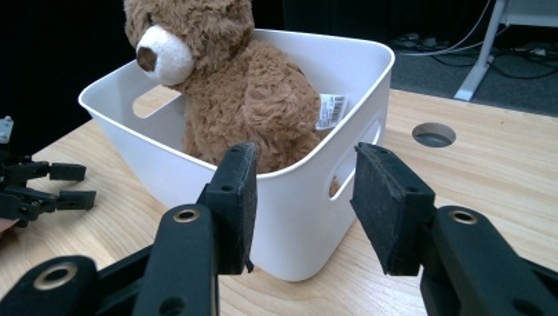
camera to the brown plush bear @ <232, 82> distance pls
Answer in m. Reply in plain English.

The estimated depth of the brown plush bear @ <232, 82> from the camera is 0.278 m.

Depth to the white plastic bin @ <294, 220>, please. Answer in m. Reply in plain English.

The camera is separated from the white plastic bin @ <294, 220> by 0.191 m.

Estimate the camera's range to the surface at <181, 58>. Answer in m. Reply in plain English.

The camera is separated from the surface at <181, 58> by 0.261 m.

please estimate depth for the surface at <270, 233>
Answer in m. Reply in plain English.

The photo places the surface at <270, 233> at a depth of 0.203 m.

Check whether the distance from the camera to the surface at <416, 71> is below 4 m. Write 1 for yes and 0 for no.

1

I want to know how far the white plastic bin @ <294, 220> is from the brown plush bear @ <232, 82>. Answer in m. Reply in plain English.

The direct distance between the white plastic bin @ <294, 220> and the brown plush bear @ <232, 82> works out to 0.149 m.

